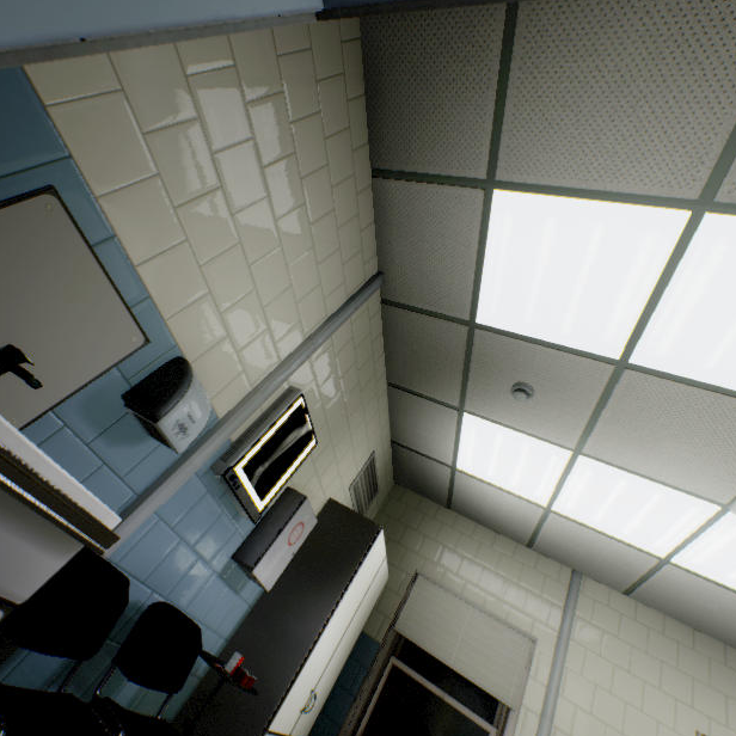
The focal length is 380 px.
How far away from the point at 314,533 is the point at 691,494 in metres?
2.94

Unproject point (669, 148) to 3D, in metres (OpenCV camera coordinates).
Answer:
(1.35, -0.98, 1.71)

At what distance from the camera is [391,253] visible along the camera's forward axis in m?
2.87

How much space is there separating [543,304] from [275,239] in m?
1.72

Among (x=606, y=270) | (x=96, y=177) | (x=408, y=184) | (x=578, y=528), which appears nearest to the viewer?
(x=96, y=177)

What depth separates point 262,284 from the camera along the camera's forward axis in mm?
2015

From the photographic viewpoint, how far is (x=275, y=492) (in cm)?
256

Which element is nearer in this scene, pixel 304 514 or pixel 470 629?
pixel 304 514

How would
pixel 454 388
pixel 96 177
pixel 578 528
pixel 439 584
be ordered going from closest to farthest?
pixel 96 177 < pixel 454 388 < pixel 578 528 < pixel 439 584

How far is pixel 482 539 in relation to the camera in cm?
464

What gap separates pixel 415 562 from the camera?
14.8 ft

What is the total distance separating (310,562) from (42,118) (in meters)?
3.08

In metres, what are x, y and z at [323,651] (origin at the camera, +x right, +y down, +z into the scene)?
(-0.34, 2.16, 2.89)

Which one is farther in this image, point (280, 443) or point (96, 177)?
point (280, 443)

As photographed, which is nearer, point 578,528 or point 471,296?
point 471,296

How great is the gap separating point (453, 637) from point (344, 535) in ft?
6.06

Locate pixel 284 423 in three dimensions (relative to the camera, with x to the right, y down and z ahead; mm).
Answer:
(-522, 352, 2408)

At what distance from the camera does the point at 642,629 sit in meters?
3.87

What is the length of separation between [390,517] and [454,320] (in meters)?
3.05

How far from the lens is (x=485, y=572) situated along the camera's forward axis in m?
4.37

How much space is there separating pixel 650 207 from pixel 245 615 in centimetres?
371

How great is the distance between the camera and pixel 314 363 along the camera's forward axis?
267 centimetres

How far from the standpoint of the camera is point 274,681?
2.56m
